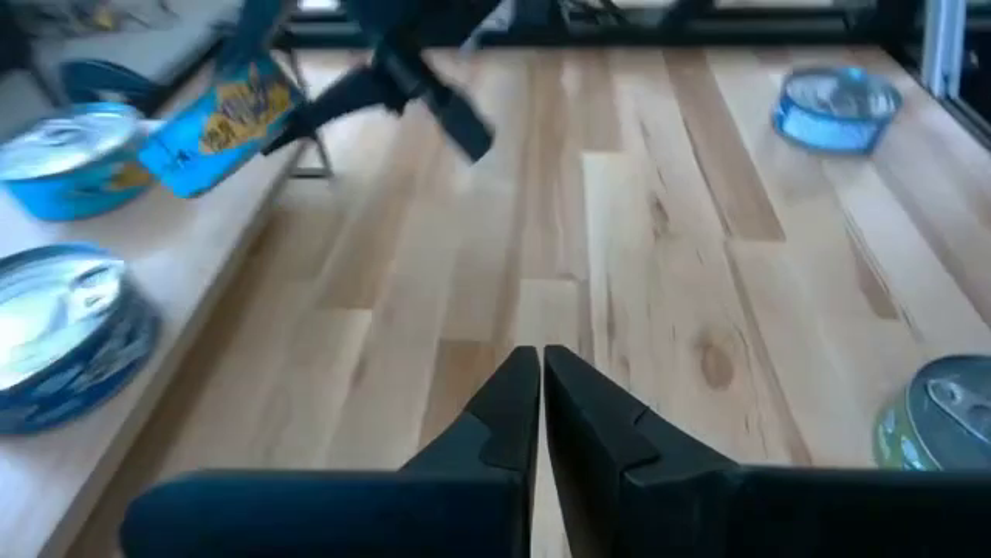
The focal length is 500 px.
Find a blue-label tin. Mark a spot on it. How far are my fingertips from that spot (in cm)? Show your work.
Where the fingertips would meet: at (545, 372), depth ≈ 11.0 cm
Blue-label tin: at (208, 140), depth ≈ 23.6 cm
Forward = object depth - fingertip depth = 23.6 - 11.0 = 12.6 cm
Right of the fingertips ≈ -14.8 cm
Down from the fingertips ≈ -8.7 cm
Total distance = sqrt(forward^2 + right^2 + down^2) = sqrt(12.6^2 + (-14.8)^2 + (-8.7)^2) = 21.3 cm
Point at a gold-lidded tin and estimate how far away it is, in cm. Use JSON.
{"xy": [934, 423], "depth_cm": 21.1}
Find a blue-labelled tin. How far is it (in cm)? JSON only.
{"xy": [78, 315], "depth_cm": 21.1}
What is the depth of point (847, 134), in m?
0.384
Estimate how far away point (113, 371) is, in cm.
21.4
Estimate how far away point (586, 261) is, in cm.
32.7
